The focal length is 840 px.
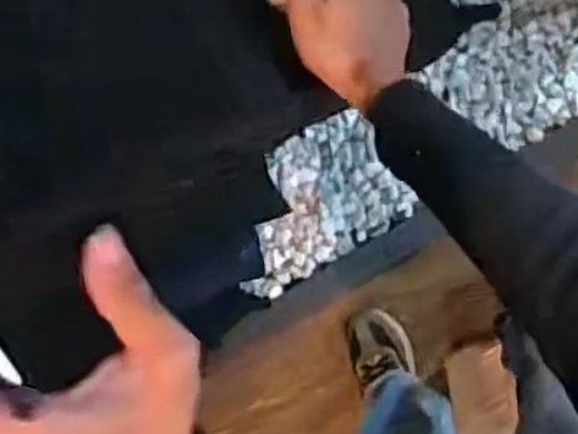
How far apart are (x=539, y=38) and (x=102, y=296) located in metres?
0.978

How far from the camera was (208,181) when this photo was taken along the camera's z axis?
1.269m

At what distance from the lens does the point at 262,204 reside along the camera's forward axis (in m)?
1.299

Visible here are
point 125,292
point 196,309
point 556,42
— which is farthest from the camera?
point 196,309

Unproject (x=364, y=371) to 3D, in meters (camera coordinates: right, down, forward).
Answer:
(0.121, 0.243, 1.356)

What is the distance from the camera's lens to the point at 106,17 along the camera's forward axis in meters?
1.148

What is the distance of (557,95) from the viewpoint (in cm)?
118.6

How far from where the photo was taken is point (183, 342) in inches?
14.84

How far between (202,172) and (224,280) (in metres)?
0.164

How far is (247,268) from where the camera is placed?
131.6cm

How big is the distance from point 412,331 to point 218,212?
1.176 ft

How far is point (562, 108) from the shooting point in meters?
1.185

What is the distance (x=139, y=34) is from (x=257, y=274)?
383 millimetres

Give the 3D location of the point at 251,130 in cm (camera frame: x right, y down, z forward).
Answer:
(-5.1, -12.6, 126.6)

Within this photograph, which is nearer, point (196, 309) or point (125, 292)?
point (125, 292)

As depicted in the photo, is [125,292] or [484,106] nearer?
[125,292]

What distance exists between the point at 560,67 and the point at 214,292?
60.8 centimetres

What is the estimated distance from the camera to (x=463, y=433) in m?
1.341

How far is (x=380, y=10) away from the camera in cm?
54.4

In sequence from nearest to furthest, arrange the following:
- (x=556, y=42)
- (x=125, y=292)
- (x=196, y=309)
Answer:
(x=125, y=292)
(x=556, y=42)
(x=196, y=309)

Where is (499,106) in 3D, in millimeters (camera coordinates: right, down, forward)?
(308, -164, 1222)

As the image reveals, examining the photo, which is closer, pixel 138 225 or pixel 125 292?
pixel 125 292

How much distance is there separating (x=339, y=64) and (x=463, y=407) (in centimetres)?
94.3
